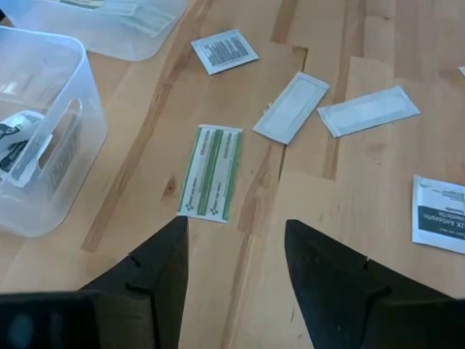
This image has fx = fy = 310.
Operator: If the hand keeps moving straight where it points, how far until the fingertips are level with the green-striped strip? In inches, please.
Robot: about 5.9 inches
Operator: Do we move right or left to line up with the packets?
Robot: right
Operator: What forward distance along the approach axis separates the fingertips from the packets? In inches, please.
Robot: about 4.5 inches
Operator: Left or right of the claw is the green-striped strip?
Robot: left
